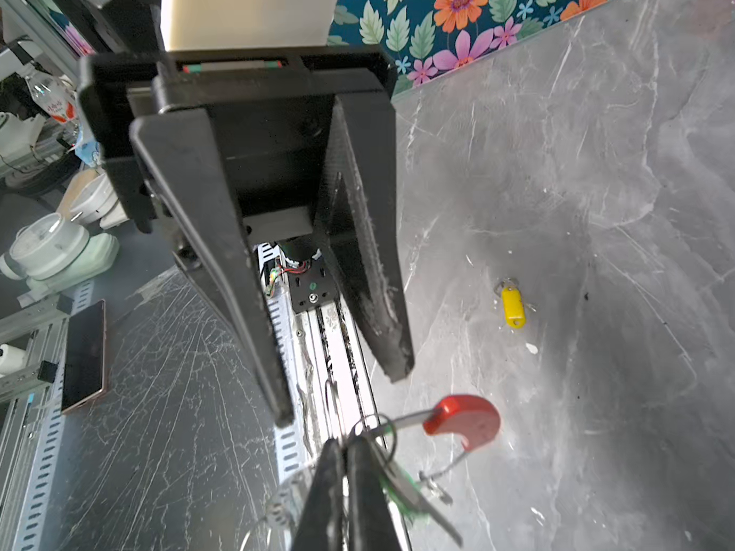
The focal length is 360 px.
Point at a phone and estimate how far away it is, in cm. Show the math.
Pixel: (87, 326)
Opposite edges: (83, 404), (90, 305)
Apparent size = sqrt((90 - 83)^2 + (404 - 305)^2) = 99 px
Real size ≈ 15.9 cm
Depth = focal length * real size / apparent size = 360 * 15.9 / 99 = 57.8 cm
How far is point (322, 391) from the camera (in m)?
0.45
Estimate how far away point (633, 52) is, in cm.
57.4
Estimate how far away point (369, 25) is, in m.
0.66
